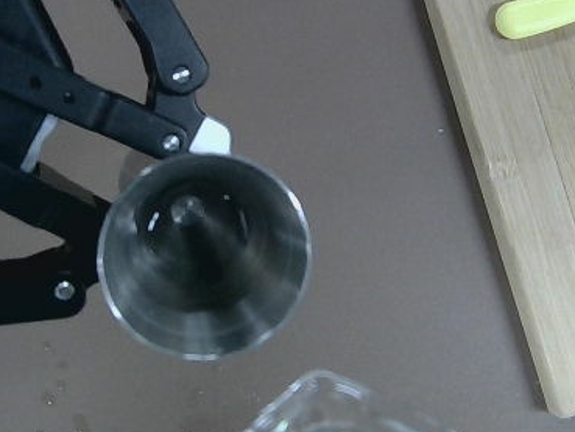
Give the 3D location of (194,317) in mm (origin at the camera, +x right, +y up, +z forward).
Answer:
(-23, -25, 176)

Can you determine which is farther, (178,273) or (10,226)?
(10,226)

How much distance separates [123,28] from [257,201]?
272mm

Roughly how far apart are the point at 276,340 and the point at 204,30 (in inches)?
7.27

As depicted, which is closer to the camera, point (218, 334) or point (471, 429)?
point (218, 334)

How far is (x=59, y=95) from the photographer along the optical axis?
18.5cm

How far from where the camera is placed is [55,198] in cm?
19.2

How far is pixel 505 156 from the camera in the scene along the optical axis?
414 mm

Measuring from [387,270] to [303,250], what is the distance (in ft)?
0.86

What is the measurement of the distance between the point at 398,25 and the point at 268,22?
0.255 ft

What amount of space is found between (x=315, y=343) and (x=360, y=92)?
14.9cm

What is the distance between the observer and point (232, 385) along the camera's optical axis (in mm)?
411

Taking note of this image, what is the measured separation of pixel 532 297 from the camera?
41.3 cm

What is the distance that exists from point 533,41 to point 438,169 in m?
0.09

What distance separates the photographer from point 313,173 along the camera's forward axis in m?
0.42

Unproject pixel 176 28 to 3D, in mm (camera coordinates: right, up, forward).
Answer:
(-30, 51, 194)

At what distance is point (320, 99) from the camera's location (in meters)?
0.42

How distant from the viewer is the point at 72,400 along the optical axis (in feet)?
1.32

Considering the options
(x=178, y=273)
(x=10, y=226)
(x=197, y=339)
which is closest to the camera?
(x=197, y=339)

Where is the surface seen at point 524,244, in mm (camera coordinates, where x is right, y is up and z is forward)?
(134, -16, 413)

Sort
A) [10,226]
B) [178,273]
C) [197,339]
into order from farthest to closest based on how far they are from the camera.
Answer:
[10,226] → [178,273] → [197,339]

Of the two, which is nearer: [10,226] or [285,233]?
[285,233]

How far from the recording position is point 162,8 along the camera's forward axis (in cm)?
19.2
